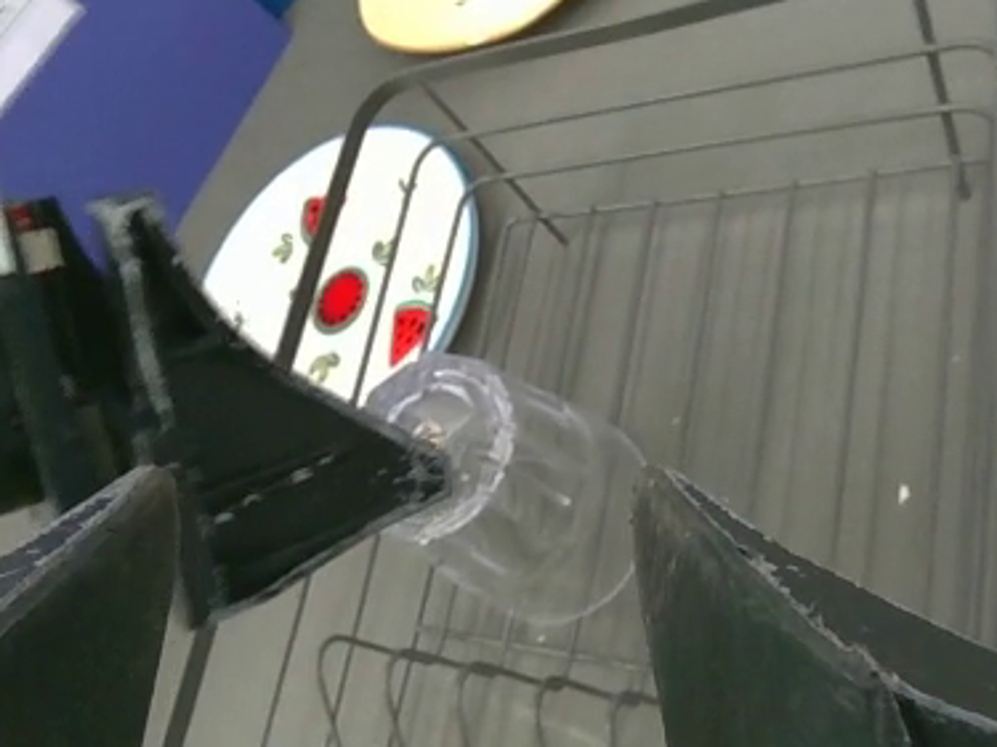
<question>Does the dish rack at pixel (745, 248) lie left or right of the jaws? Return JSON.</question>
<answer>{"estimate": "right"}</answer>
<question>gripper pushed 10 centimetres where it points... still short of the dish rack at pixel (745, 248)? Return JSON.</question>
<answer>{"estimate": true}</answer>
